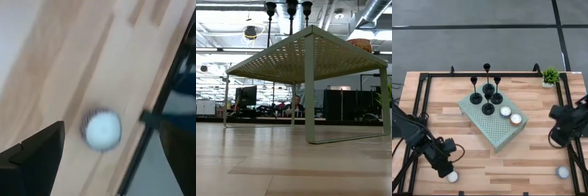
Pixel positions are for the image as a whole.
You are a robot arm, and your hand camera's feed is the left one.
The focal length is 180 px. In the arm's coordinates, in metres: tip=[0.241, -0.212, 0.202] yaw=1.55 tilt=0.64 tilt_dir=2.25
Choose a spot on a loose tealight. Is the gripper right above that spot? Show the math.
Loose tealight: pixel (103, 130)
Going straight down, the gripper lands at: (47, 118)
Gap right in the picture ≈ 0.072 m
Gap up in the picture ≈ -0.018 m
Picture right, in the arm's axes = (cos(yaw), sin(yaw)) = (cos(1.55), sin(1.55)) = (0.021, 1.000)
Picture up, in the arm's axes = (-sin(yaw), cos(yaw)) = (-1.000, 0.021)
Move = gap right · picture right + gap up · picture up = 0.072 · (0.021, 1.000) + (-0.018) · (-1.000, 0.021) = (0.020, 0.072) m
Target = tip + move = (0.241, -0.212) + (0.020, 0.072) = (0.261, -0.140) m
Distance to move = √(0.020² + 0.072²) = 0.075 m
Lined up (within 0.02 m)? 0.075 ≥ 0.02, so no
